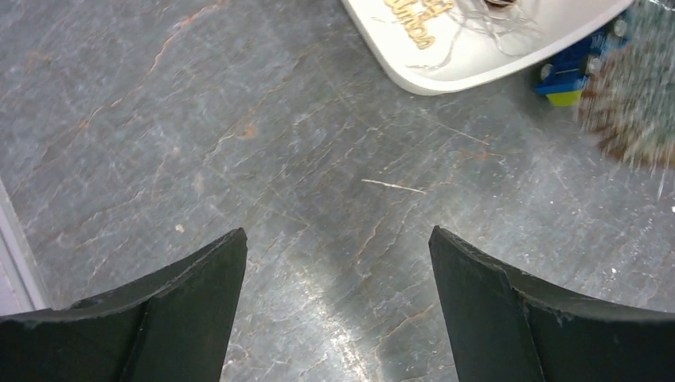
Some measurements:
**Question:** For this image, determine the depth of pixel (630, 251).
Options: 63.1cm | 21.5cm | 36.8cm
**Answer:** 36.8cm

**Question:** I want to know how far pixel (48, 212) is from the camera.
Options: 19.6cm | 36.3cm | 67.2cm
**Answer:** 36.3cm

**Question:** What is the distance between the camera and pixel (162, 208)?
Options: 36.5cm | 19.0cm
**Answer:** 36.5cm

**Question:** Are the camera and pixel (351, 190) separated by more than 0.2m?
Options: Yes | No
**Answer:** Yes

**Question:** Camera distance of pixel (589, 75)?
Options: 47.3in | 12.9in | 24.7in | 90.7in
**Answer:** 12.9in

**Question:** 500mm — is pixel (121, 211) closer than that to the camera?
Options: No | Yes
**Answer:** Yes

